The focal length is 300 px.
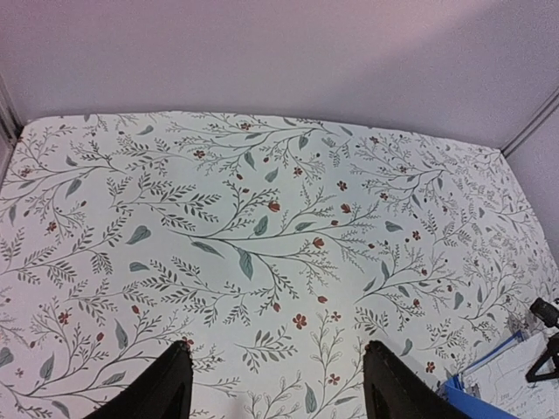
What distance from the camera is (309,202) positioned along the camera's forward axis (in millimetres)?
407

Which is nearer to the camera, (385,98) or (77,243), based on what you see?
(77,243)

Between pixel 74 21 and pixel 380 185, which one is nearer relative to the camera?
pixel 74 21

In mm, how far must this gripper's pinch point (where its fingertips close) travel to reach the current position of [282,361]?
228

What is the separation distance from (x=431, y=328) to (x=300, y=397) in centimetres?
20.9

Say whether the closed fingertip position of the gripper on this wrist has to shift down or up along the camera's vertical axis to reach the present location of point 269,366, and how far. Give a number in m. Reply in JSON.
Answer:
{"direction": "down", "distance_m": 0.118}

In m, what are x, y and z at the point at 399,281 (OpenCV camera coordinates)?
(0.169, 0.105, 0.378)

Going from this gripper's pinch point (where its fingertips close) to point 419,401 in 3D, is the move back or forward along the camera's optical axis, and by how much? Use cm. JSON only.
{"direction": "back", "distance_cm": 3.7}

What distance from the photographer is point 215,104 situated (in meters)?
0.446

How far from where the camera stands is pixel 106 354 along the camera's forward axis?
244 millimetres

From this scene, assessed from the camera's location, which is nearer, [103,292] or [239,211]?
[103,292]

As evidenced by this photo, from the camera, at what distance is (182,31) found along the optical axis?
326 millimetres

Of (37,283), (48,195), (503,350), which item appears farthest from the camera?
(503,350)

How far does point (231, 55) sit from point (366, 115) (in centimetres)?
28.1

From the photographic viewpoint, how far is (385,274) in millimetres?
378

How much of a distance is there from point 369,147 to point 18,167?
22.29 inches

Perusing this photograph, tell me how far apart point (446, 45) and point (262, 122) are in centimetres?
34.6

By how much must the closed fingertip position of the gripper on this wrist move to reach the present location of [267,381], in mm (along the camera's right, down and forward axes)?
(-10, 132, 182)

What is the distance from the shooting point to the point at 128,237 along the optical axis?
315mm

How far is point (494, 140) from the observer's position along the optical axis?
2.202 feet

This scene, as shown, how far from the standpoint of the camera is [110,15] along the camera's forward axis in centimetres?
27.5

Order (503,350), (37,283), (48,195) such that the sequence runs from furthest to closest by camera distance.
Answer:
(503,350)
(48,195)
(37,283)

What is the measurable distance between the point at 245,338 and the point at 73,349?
0.188m

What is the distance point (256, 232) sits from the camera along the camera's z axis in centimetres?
36.3

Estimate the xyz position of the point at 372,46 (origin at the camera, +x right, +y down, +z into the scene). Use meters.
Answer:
(0.145, -0.241, 0.394)

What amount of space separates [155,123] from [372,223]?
0.353 meters

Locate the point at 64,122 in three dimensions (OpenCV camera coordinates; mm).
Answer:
(-330, -128, 369)
